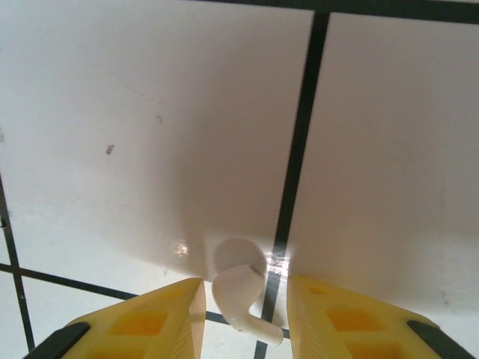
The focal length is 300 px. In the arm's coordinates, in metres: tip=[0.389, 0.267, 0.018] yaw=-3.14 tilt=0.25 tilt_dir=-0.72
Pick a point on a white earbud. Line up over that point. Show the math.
White earbud: pixel (236, 293)
Spot straight below the gripper: (245, 291)
Error right in the picture ~ -0.002 m
Error up in the picture ~ 0.001 m
Picture right, in the arm's axes = (cos(yaw), sin(yaw)) = (cos(-3.14), sin(-3.14)) = (-1.000, -0.002)
Picture up, in the arm's axes = (-sin(yaw), cos(yaw)) = (0.002, -1.000)
Move = error right * picture right + error up * picture up = -0.002 * (-1.000, -0.002) + 0.001 * (0.002, -1.000) = (0.002, -0.001) m
New position = tip + move = (0.389, 0.267) + (0.002, -0.001) = (0.391, 0.266) m
Length of the move = sqrt(0.002**2 + (-0.001)**2) = 0.002 m
Lined up to begin with (within 0.02 m)? 0.002 < 0.02, so yes
